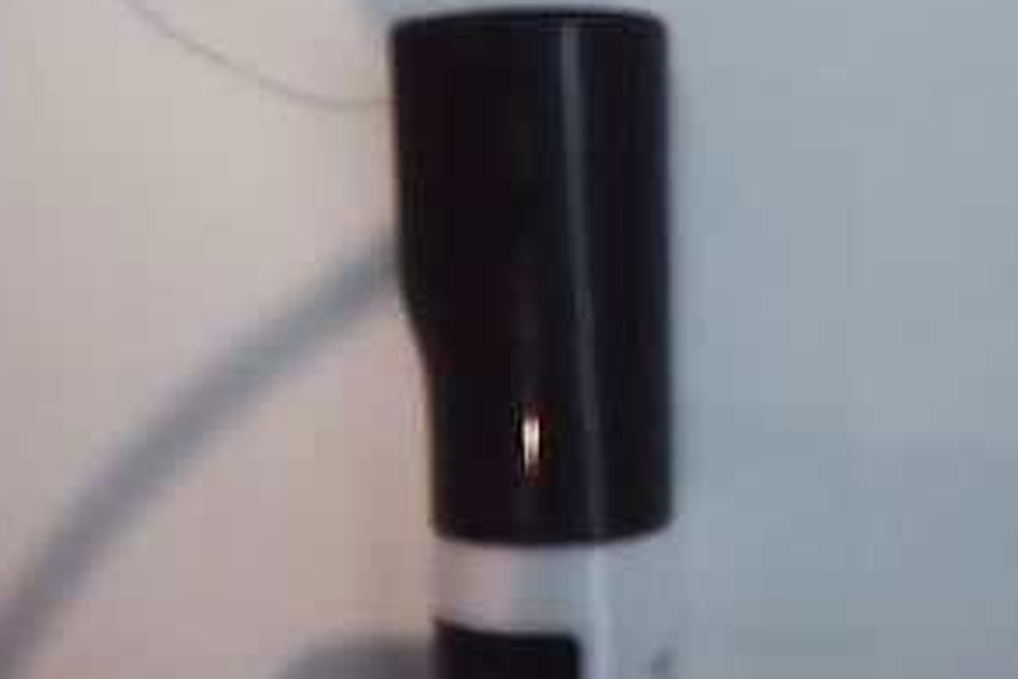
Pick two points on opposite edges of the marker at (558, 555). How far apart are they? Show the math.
Real size ≈ 1.3 cm
Opposite edges: (438, 557), (666, 554)
Apparent size = √((666 - 438)² + (557 - 554)²) = 228 px
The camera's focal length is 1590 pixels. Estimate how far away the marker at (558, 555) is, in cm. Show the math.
Distance = focal length · real size / apparent size = 1590 · 1.3 / 228 = 9.1 cm
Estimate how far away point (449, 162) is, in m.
0.09
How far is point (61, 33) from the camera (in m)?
0.11
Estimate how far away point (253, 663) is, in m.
0.11
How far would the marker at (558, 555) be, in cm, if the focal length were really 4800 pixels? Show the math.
Distance = focal length · real size / apparent size = 4800 · 1.3 / 228 = 27.4 cm
